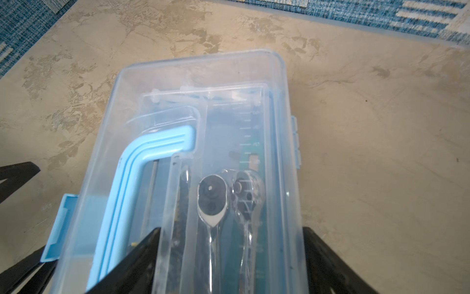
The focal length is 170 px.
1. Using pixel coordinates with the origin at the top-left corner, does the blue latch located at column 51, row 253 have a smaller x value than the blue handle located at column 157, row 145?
yes
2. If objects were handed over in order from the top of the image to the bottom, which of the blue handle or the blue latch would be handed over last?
the blue latch
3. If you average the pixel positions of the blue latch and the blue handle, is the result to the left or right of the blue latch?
right
